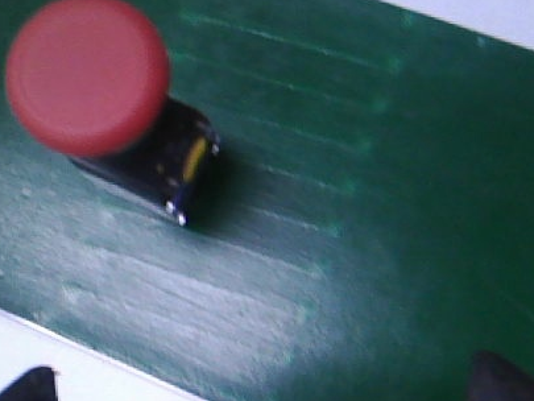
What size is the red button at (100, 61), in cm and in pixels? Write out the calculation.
Real size ≈ 3.7 cm
Opposite edges: (30, 132), (145, 17)
Size in the image = √((145 − 30)² + (132 − 17)²) = 163 px
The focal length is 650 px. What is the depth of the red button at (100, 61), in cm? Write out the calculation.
Distance from the camera = focal length × real size / size in the image = 650 × 3.7 / 163 = 14.8 cm
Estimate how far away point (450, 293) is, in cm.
20.6
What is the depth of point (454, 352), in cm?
20.2
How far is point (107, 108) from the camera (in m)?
0.144
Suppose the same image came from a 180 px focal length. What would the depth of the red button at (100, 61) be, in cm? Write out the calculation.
Distance from the camera = focal length × real size / size in the image = 180 × 3.7 / 163 = 4.1 cm
